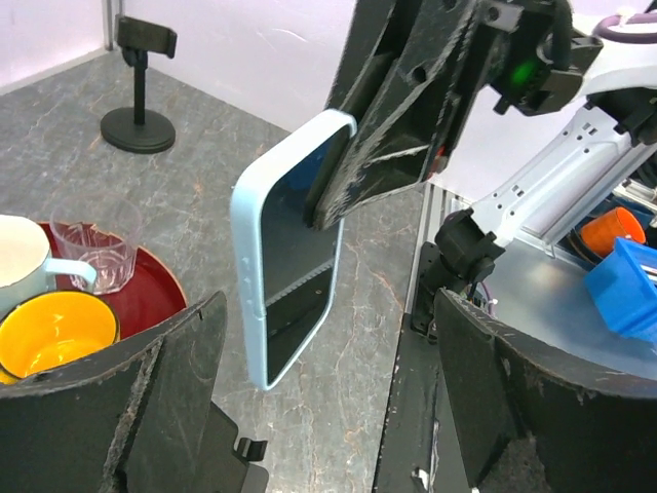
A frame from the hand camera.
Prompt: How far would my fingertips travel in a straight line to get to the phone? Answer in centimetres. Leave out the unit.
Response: 3.7

